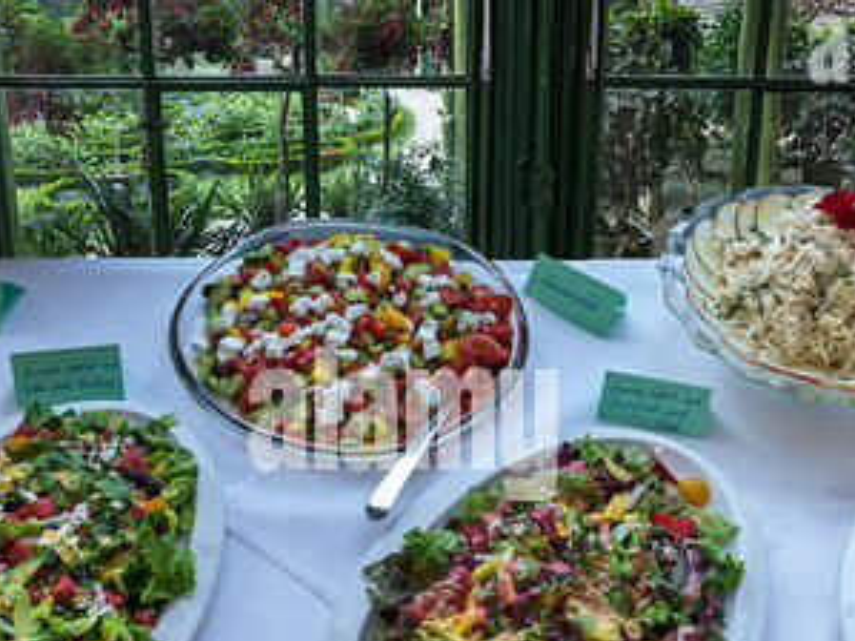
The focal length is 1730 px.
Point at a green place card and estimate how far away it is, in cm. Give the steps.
Position in the image: (67, 376)
Edges: (12, 376), (121, 373)
Apparent span = sqrt((121 - 12)^2 + (376 - 373)^2) = 109 px
True span ≈ 11.1 cm
Distance from the camera = focal length * true span / apparent span = 1730 * 11.1 / 109 = 176.2 cm
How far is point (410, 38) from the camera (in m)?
2.280
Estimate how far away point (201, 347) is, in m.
1.768
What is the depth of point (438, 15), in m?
2.264
